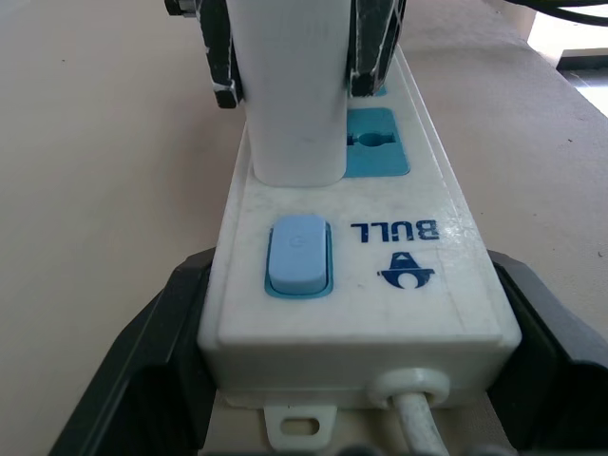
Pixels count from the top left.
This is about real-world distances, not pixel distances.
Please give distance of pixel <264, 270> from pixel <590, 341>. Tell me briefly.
Around 5.7 cm.
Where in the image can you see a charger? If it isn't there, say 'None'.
<295, 105>
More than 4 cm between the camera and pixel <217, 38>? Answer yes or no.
yes
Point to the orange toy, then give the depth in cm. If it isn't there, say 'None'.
None
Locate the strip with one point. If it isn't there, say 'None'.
<380, 284>
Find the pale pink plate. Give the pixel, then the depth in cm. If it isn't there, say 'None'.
None
